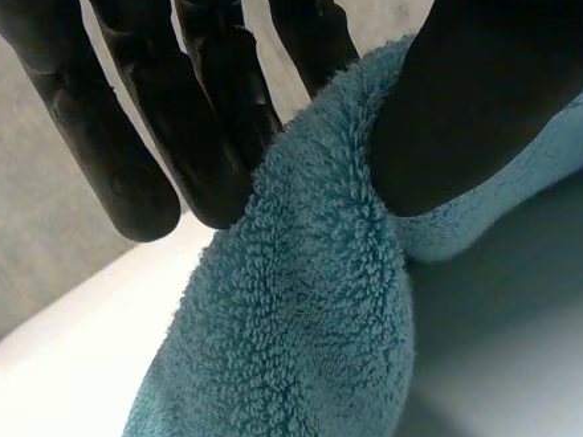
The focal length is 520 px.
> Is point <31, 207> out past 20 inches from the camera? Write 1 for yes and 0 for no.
1
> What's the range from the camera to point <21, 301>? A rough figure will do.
28 inches.
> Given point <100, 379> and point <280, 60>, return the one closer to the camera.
Point <100, 379> is closer.
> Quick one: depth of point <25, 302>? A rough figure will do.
Point <25, 302> sits about 28 inches away.
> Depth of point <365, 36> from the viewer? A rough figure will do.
I'd say 31 inches.
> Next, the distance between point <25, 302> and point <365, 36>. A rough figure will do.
It's about 25 inches.
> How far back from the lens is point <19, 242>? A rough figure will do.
The camera is 28 inches from point <19, 242>.
